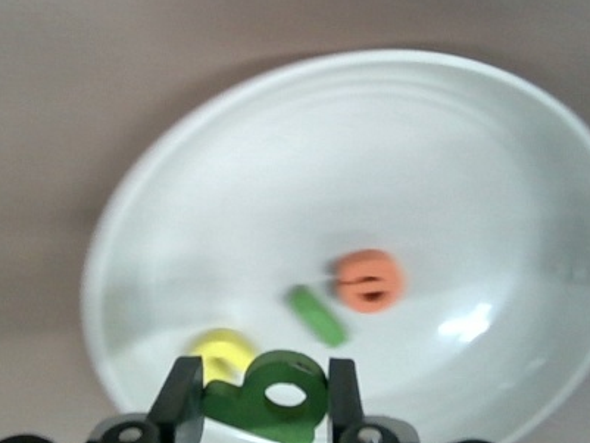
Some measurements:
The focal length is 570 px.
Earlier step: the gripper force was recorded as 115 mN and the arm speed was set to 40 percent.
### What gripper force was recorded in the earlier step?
The recorded gripper force was 115 mN.

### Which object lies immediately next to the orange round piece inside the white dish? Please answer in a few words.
The small green elongated piece.

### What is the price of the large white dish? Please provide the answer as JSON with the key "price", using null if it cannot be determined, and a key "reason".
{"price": null, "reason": "The price cannot be determined from the photo."}

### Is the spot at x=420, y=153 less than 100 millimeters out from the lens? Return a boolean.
False

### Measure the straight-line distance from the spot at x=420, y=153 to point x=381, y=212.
27 millimeters.

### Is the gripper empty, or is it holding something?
The gripper is holding a dark green object with a hole in it.

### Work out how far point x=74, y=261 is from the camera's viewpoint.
218 millimeters.

